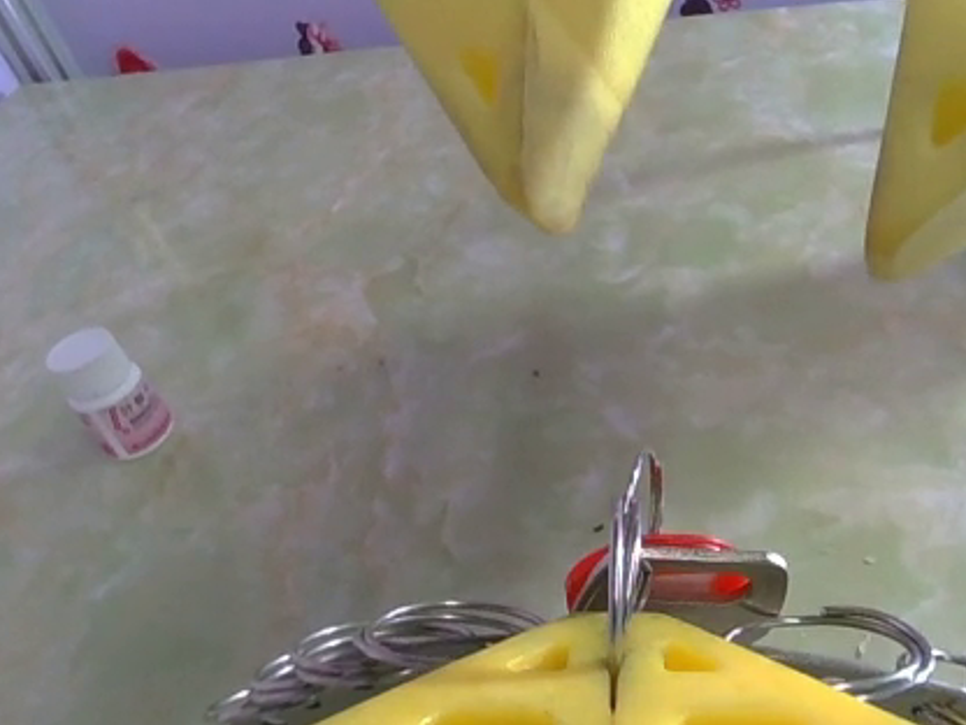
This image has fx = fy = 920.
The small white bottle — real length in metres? 0.056
